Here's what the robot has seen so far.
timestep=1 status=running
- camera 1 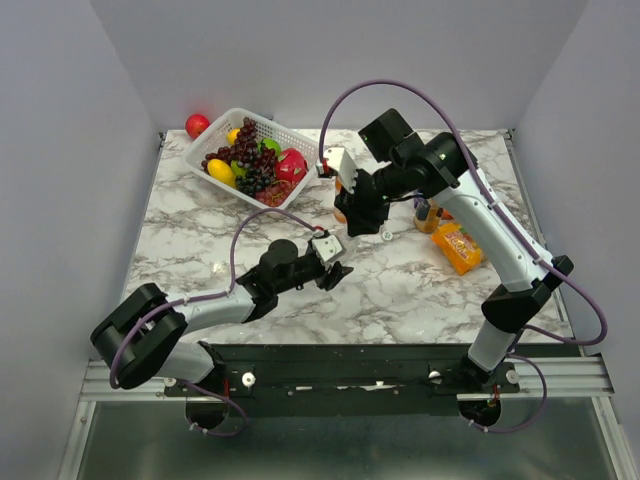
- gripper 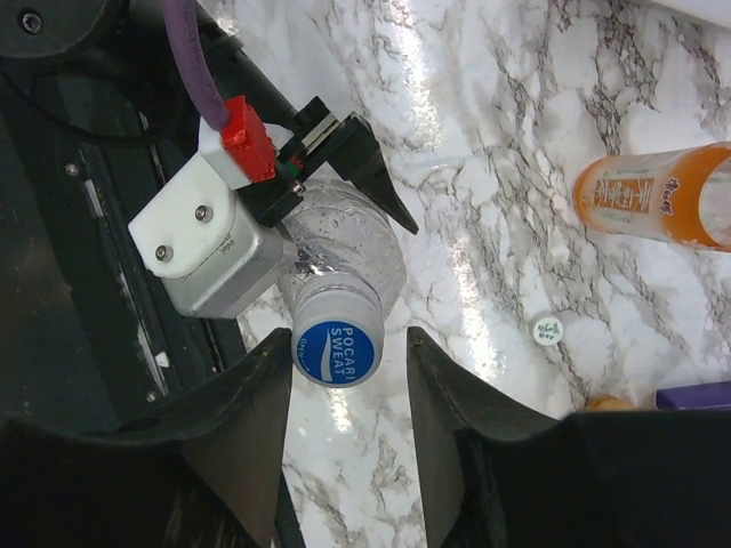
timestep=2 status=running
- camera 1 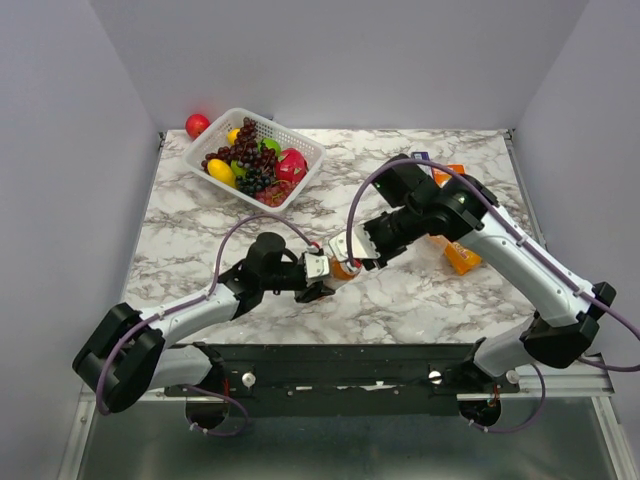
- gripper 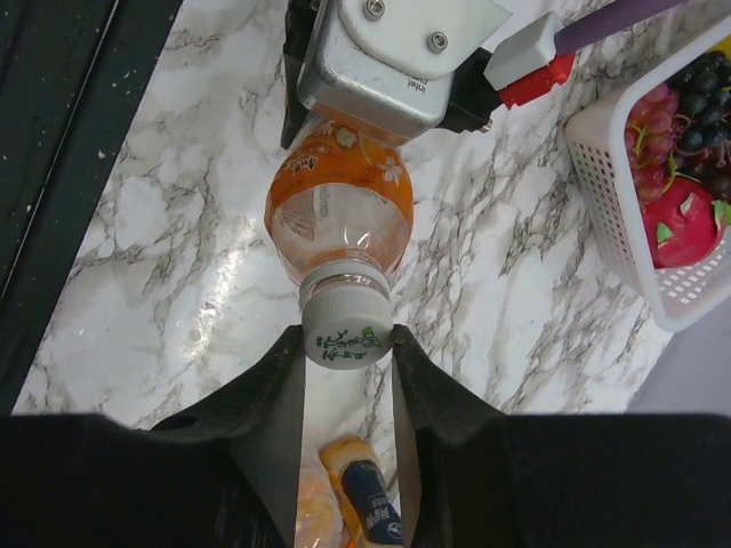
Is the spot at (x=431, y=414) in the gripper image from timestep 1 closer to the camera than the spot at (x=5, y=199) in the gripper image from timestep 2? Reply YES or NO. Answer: YES.
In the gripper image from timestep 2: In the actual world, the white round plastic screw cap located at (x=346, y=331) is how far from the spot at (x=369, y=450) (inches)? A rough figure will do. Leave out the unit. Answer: 14
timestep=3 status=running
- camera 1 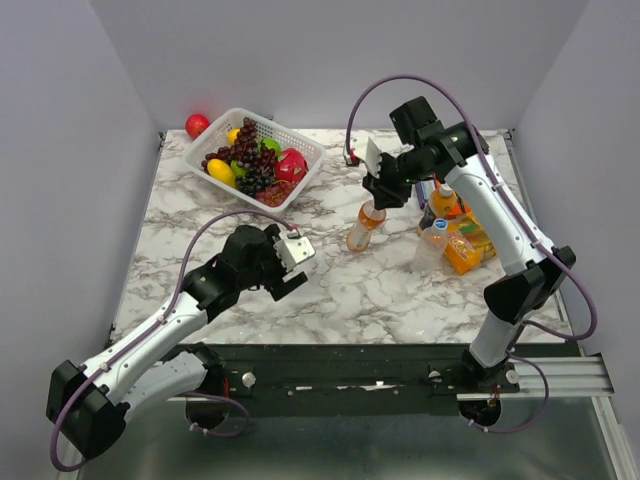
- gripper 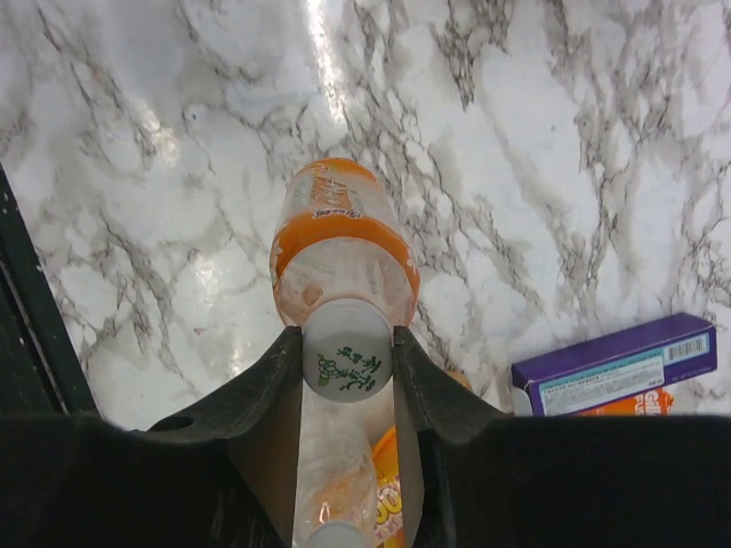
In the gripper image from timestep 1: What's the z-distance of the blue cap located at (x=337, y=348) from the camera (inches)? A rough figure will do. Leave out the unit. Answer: 6
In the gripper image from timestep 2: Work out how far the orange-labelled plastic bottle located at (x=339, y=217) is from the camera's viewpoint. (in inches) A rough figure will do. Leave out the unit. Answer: 6
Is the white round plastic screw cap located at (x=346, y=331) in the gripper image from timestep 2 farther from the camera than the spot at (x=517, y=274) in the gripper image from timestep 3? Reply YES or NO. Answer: NO.
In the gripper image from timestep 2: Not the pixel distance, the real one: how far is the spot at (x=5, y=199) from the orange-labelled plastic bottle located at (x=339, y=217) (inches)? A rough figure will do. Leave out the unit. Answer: 12
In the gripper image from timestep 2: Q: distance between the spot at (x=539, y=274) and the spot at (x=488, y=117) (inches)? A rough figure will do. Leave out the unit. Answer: 16
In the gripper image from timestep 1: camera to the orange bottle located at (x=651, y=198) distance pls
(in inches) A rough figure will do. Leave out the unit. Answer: 11
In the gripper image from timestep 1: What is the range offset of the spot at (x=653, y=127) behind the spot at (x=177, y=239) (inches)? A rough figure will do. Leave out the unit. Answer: 10
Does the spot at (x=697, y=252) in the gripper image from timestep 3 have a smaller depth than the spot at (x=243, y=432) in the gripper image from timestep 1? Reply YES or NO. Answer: NO.
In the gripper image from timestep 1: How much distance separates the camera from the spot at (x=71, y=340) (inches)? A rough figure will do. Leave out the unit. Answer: 18
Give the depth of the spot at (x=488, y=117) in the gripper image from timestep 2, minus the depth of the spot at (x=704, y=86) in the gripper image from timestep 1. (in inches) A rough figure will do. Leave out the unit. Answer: -10
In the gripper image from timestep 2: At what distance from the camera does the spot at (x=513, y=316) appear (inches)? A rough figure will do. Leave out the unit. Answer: 20
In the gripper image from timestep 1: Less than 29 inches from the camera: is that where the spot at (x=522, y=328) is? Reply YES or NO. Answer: YES.
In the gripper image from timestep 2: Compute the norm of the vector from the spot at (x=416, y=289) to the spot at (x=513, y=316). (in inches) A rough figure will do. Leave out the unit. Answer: 5
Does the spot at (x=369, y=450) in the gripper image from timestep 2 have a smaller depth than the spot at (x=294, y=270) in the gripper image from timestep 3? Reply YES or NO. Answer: NO.
